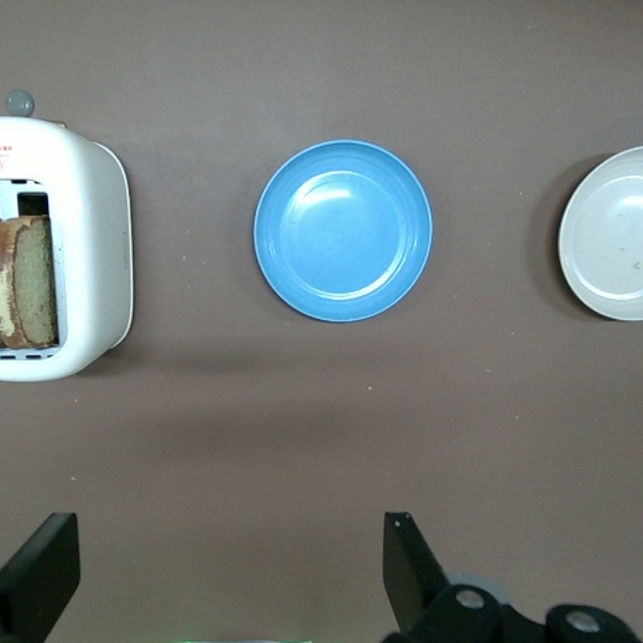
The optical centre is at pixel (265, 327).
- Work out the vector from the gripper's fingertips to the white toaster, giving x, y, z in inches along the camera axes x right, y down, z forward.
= (-8.0, -7.5, 9.9)
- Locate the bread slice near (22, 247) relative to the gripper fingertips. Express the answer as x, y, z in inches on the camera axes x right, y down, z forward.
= (-6.8, -4.8, 8.9)
